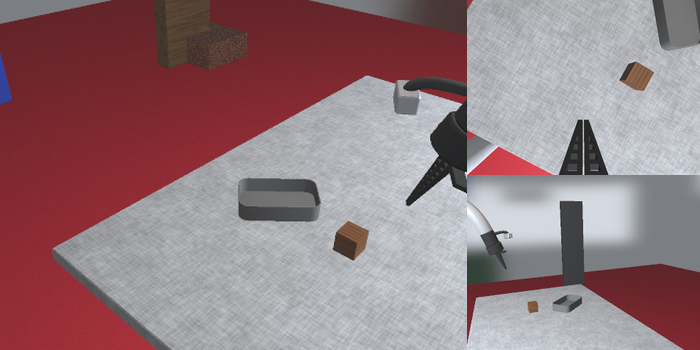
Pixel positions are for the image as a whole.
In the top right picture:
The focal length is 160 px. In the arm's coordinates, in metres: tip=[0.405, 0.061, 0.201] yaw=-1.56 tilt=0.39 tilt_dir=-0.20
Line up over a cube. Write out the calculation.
Cube: at (636, 76)
Going straight down, the gripper lands at: (574, 98)
Error right in the picture: about 0.118 m
Error up in the picture: about 0.046 m
Picture right, in the arm's axes = (cos(yaw), sin(yaw)) = (cos(-1.56), sin(-1.56)) = (0.011, -1.000)
Picture up, in the arm's axes = (-sin(yaw), cos(yaw)) = (1.000, 0.011)
Move = error right * picture right + error up * picture up = 0.118 * (0.011, -1.000) + 0.046 * (1.000, 0.011) = (0.047, -0.117) m
New position = tip + move = (0.405, 0.061) + (0.047, -0.117) = (0.452, -0.056) m
Distance to move = sqrt(0.047^2 + (-0.117)^2) = 0.126 m
Lined up before moving (within 0.02 m)? 0.126 >= 0.02, so no
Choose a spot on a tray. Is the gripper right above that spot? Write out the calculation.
Tray: at (677, 23)
Going straight down, the gripper lands at: (574, 98)
Error right in the picture: about 0.228 m
Error up in the picture: about 0.165 m
Picture right, in the arm's axes = (cos(yaw), sin(yaw)) = (cos(-1.56), sin(-1.56)) = (0.011, -1.000)
Picture up, in the arm's axes = (-sin(yaw), cos(yaw)) = (1.000, 0.011)
Move = error right * picture right + error up * picture up = 0.228 * (0.011, -1.000) + 0.165 * (1.000, 0.011) = (0.168, -0.226) m
New position = tip + move = (0.405, 0.061) + (0.168, -0.226) = (0.573, -0.165) m
Distance to move = sqrt(0.168^2 + (-0.226)^2) = 0.282 m
Lined up (within 0.02 m)? 0.282 >= 0.02, so no
